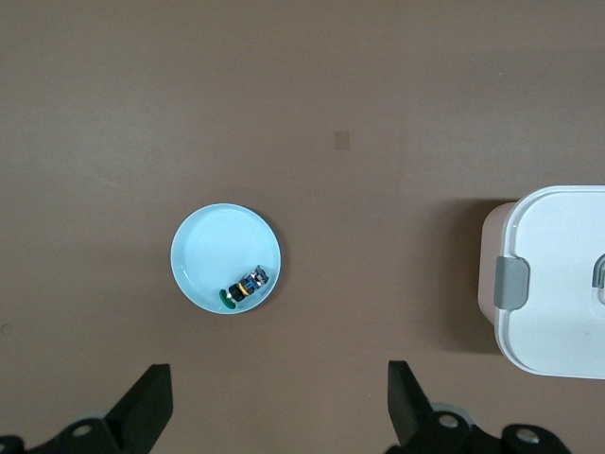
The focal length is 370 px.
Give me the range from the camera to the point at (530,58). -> 56.1 centimeters
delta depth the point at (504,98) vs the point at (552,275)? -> 13.0 centimeters
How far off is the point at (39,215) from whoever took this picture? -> 64.0 centimeters
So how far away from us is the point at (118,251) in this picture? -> 63.6 centimeters
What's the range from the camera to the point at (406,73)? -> 57.5 centimeters
